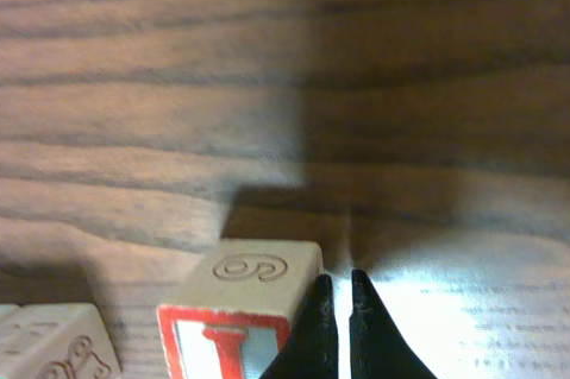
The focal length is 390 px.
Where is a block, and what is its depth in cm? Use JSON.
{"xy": [227, 314], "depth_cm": 7.9}
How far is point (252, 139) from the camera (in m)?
0.10
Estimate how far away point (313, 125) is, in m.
0.09
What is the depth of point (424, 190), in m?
0.09
